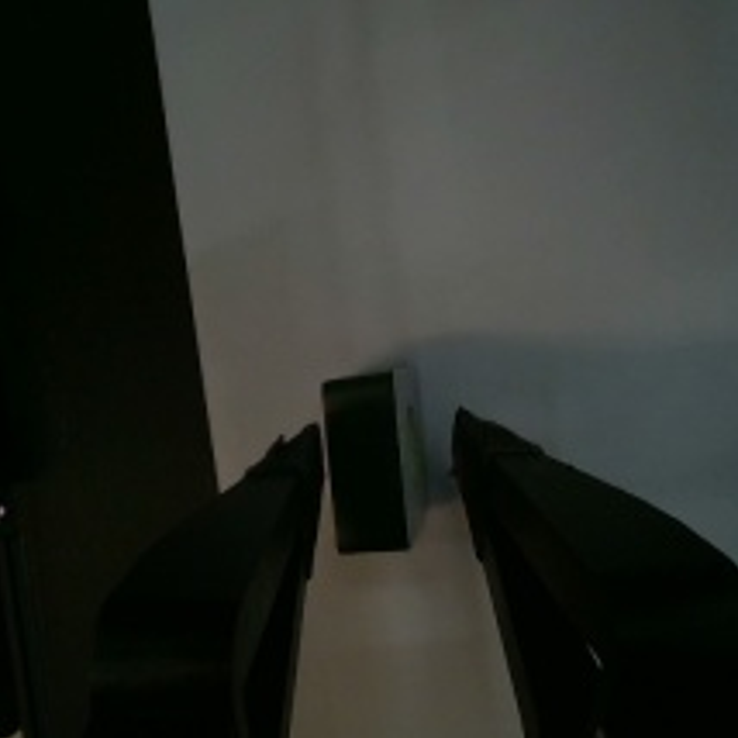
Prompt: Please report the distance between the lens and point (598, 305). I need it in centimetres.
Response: 17

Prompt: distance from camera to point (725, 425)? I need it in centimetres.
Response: 16

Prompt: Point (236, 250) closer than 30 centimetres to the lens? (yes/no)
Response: yes

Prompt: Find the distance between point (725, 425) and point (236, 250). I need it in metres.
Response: 0.17

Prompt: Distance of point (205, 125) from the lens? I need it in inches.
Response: 8

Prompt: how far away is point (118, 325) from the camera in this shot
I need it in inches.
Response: 8

